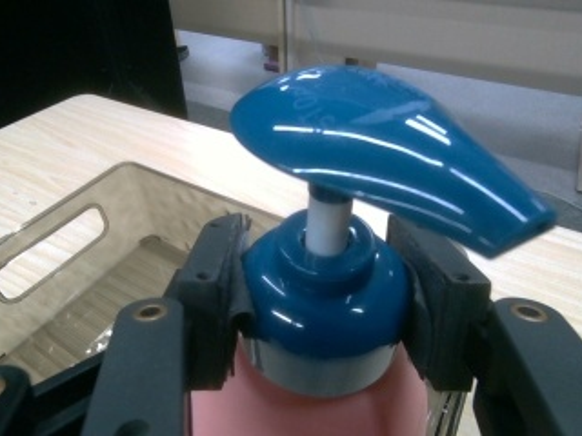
Input: The spot at pixel x=210, y=106 to the pink bottle located at x=306, y=409, how far? I need it in m. Round it. Tell me briefly.
Output: Best guess: 2.1m.
Input: What is the Euclidean distance between the spot at pixel x=550, y=191 and the spot at pixel x=208, y=77? I need it in m. Round it. Tell me briefly.
Output: The distance is about 1.8m.
Input: Which of the pink bottle located at x=306, y=409 and the spot at pixel x=208, y=77 is at the greater distance from the camera? Tell me briefly.
Output: The spot at pixel x=208, y=77 lies farther out.
Input: Is the spot at pixel x=510, y=293 nearer to the camera than the spot at pixel x=288, y=64, or the other way round? Tell me briefly.
Output: the spot at pixel x=510, y=293
